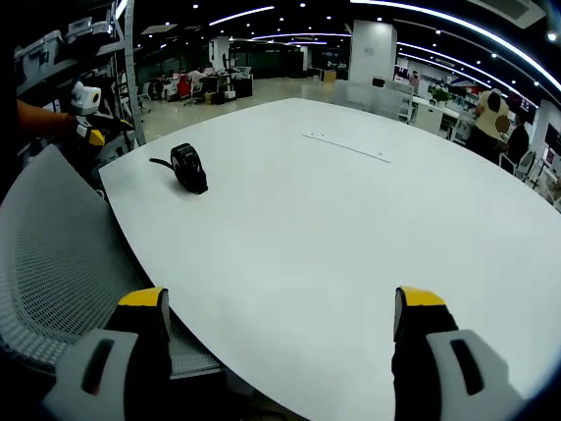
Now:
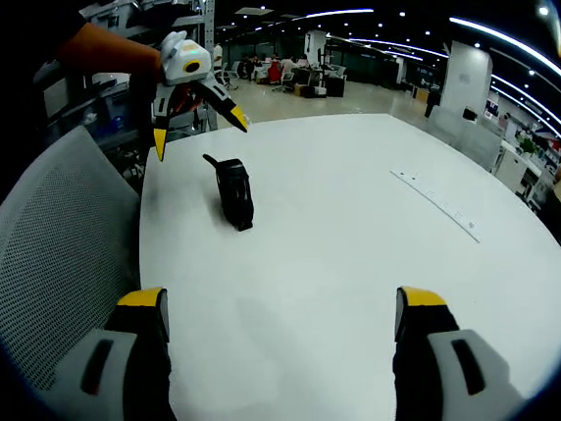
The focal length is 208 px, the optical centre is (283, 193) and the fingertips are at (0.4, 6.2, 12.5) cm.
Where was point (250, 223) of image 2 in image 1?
[206, 186]
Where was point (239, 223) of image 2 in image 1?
[197, 189]
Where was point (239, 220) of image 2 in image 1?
[197, 187]
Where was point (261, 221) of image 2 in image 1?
[212, 185]
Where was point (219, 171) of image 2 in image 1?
[173, 155]
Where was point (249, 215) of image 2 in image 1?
[204, 180]
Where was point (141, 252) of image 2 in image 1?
[125, 233]
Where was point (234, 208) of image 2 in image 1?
[192, 177]
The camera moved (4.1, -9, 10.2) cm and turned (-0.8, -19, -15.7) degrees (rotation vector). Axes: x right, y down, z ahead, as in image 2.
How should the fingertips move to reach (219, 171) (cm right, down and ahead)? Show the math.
In image 1: (173, 155)
Lens distortion: too large to triangulate
Estimated depth: about 31.8 cm
Right of the camera: about -10.2 cm
Down from the camera: about -3.6 cm
From the fingertips = (right, down, depth) - fingertips = (-10.2, -3.6, 31.8) - (0.4, 6.2, 12.5) = (-10.6, -9.8, 19.3) cm
Between the fingers? no
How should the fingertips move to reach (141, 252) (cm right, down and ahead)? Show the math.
In image 1: (125, 233)
Lens distortion: too large to triangulate
Estimated depth: about 26.3 cm
Right of the camera: about -22.4 cm
Down from the camera: about 9.3 cm
From the fingertips = (right, down, depth) - fingertips = (-22.4, 9.3, 26.3) - (0.4, 6.2, 12.5) = (-22.8, 3.1, 13.8) cm
Between the fingers? no
